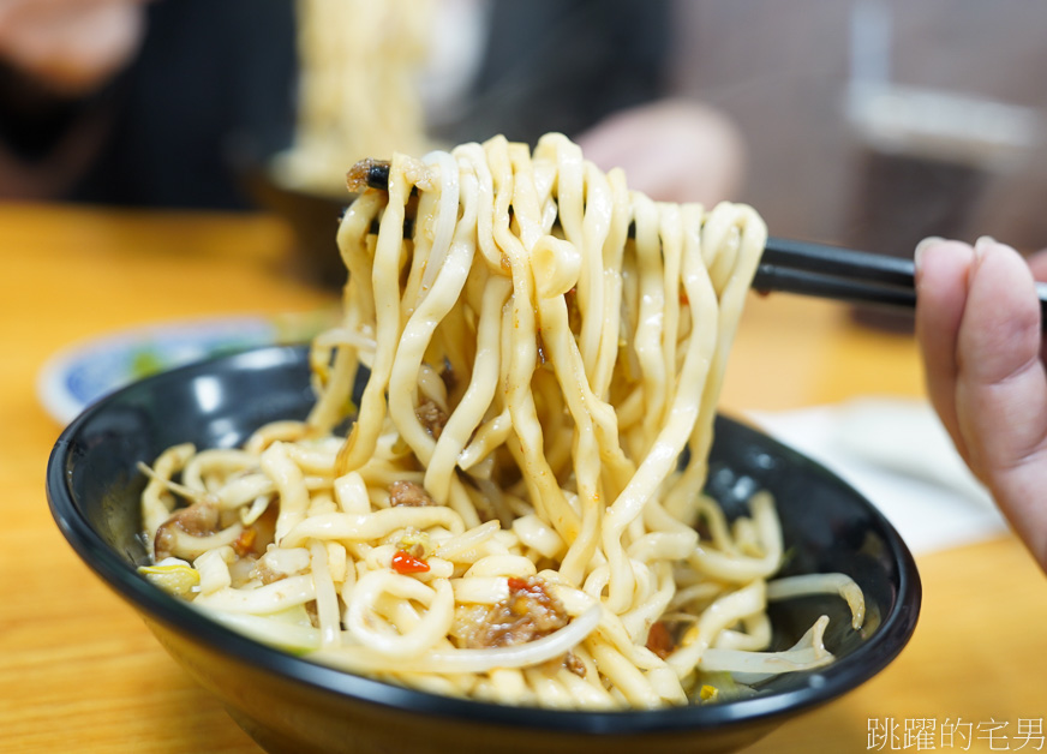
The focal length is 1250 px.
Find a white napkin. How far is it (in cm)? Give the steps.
Location: (896, 466)
Endpoints: (752, 413), (1004, 531)
Size in pixels = √((1004 − 752)² + (531 − 413)²) = 278 px
Real size ≈ 9.4 cm
Distance from the camera = focal length × real size ÷ size in pixels = 1250 × 9.4 ÷ 278 = 42.3 cm
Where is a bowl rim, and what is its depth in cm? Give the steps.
Location: (448, 705)
Endpoints: (58, 525), (874, 675)
Size in pixels = √((874 − 58)² + (675 − 525)²) = 830 px
Real size ≈ 14.7 cm
Distance from the camera = focal length × real size ÷ size in pixels = 1250 × 14.7 ÷ 830 = 22.1 cm
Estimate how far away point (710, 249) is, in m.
0.301
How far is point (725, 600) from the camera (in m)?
0.304
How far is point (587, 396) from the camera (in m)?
0.286
